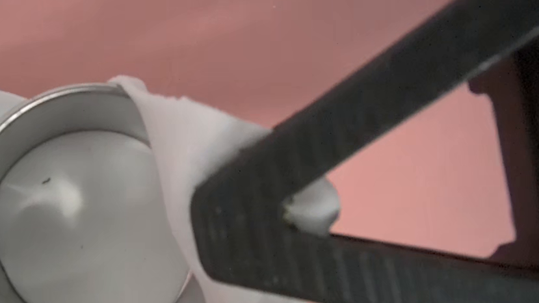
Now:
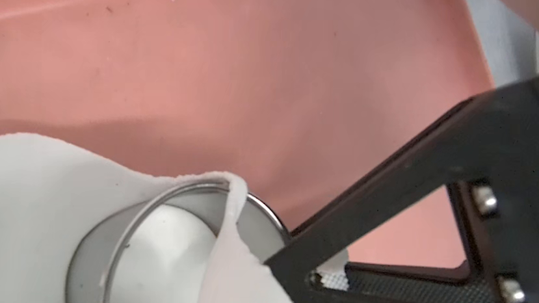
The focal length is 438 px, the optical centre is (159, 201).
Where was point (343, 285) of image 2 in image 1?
moved
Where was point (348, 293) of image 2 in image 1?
moved
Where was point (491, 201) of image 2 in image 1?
moved
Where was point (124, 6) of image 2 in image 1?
out of view
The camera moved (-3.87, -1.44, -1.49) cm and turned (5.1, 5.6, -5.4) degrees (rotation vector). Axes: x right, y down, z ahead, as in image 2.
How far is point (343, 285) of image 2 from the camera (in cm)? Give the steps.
In image 1: it moved, so can't triangulate
Depth ≈ 13.2 cm
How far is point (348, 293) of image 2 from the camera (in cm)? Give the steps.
In image 1: it moved, so can't triangulate
Depth ≈ 12.6 cm
